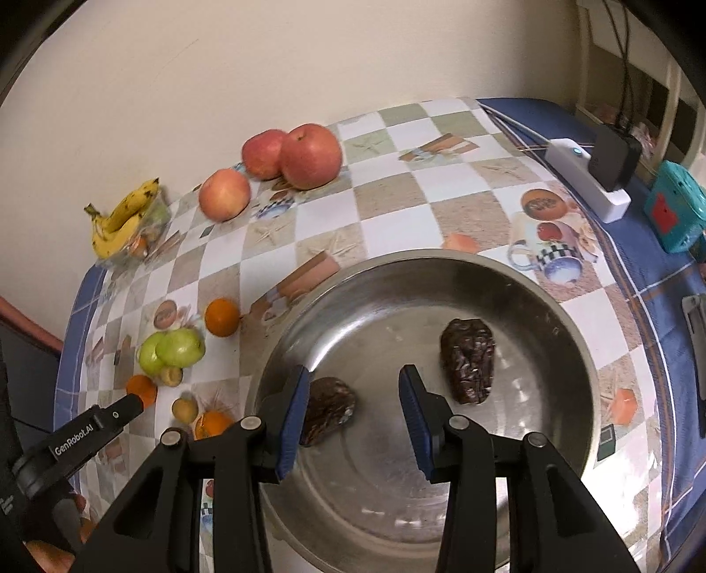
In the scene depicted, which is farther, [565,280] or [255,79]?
[255,79]

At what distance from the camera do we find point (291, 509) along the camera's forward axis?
5.47 inches

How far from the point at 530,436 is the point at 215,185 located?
14.62 inches

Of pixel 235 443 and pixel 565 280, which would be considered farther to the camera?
pixel 565 280

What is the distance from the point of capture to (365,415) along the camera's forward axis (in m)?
0.180

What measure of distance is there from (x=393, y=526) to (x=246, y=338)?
0.200m

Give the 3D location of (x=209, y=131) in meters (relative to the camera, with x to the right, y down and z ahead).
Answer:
(-0.239, -0.288, 0.342)

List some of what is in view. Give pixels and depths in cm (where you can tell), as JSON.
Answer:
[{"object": "white power strip", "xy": [589, 179]}, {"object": "steel bowl", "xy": [569, 353], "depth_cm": 13.0}, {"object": "teal box", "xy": [675, 207]}]

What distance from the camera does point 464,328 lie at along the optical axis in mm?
157

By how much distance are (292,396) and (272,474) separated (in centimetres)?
3.3

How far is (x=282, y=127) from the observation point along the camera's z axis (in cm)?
36.6

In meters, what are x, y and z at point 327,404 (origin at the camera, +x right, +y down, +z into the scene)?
(-0.015, 0.064, 0.162)

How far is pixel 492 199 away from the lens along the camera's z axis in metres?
0.216

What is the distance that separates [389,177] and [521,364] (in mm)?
224

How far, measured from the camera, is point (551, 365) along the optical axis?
0.144 m

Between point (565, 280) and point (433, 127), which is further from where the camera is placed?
point (433, 127)

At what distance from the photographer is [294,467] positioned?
0.165 metres

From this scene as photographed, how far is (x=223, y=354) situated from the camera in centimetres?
23.6
